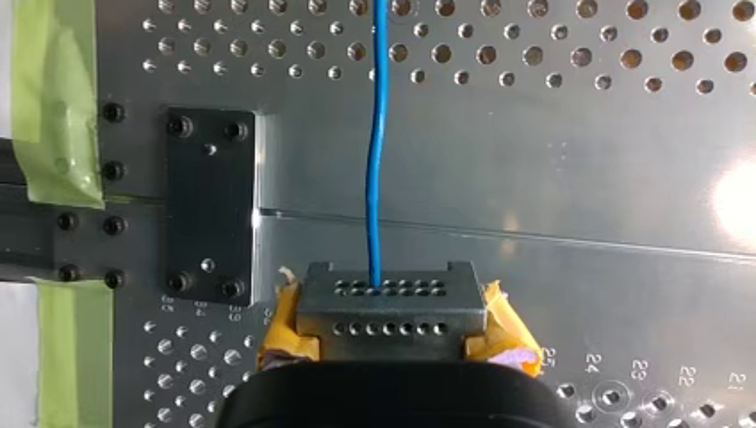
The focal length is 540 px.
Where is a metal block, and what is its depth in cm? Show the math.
Location: (211, 141)
Edge pixels: (210, 111), (210, 300)
Span in the image = 300 − 111 = 189 px
Real span ≈ 9.7 cm
Distance from the camera = focal length × real span ÷ span in the image = 540 × 9.7 ÷ 189 = 27.7 cm
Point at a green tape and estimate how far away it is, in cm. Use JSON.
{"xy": [54, 74], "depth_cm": 28.5}
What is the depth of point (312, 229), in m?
0.269
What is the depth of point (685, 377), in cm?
24.0
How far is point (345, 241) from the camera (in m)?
0.266
